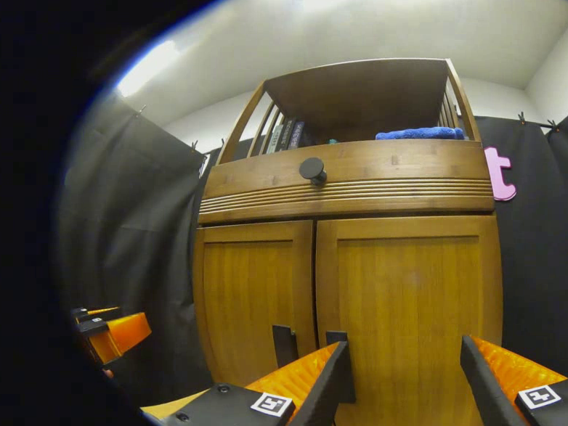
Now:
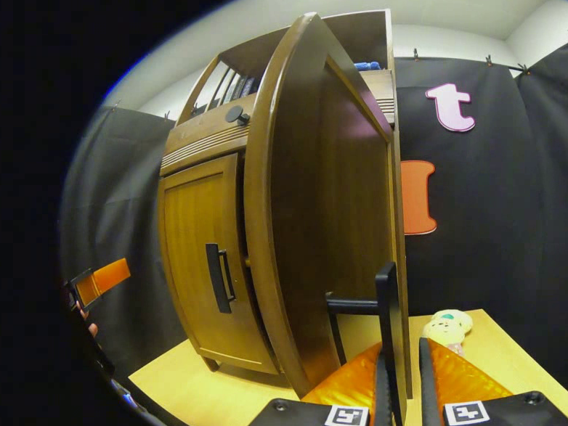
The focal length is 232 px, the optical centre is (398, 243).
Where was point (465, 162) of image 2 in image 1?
[510, 233]
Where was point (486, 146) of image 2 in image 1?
[527, 215]
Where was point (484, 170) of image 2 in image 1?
[525, 237]
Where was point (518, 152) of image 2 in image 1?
[555, 218]
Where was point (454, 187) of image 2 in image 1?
hidden
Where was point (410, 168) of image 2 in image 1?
hidden
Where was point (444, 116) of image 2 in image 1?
hidden
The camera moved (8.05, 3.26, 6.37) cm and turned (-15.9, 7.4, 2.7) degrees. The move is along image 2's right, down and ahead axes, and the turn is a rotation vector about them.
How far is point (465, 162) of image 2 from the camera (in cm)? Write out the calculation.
Match in image 1: (510, 233)
Lens distortion: too large to triangulate
Depth ≈ 89.6 cm
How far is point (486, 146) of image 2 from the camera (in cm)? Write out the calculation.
Match in image 1: (527, 215)
Lens distortion: too large to triangulate
Depth ≈ 89.3 cm
